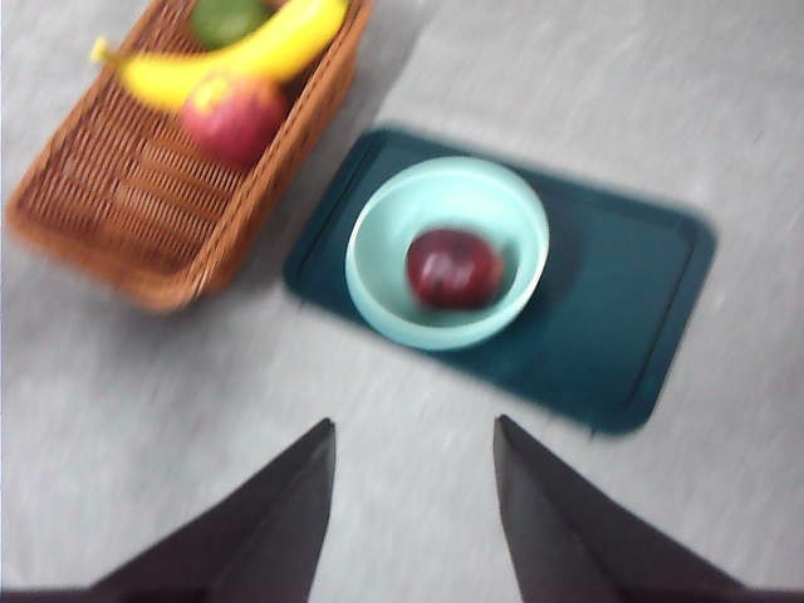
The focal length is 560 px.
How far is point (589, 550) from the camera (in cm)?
7.3
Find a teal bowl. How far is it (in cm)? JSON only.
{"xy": [377, 283], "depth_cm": 36.1}
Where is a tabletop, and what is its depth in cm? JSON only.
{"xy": [151, 415], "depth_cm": 40.2}
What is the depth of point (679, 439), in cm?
32.7
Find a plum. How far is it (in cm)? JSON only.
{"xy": [452, 269], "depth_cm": 33.2}
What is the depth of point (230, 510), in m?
0.084
